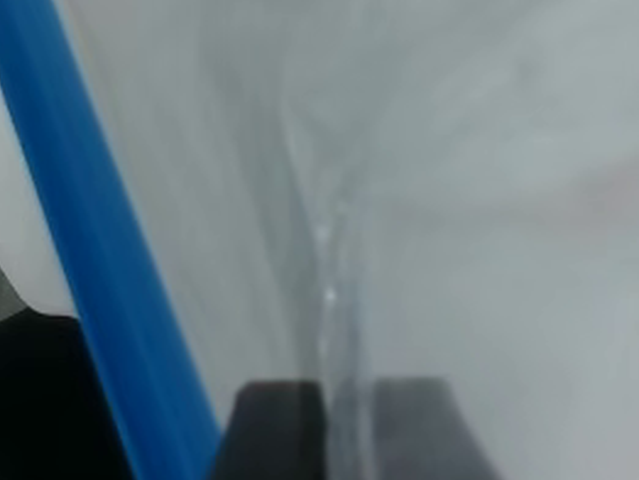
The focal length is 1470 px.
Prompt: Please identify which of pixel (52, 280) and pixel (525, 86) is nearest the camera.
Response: Pixel (525, 86).

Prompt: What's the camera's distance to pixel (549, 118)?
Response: 0.336 metres.

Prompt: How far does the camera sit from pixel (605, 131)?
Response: 0.326 metres.

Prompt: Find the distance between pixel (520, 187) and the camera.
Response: 0.339 metres.

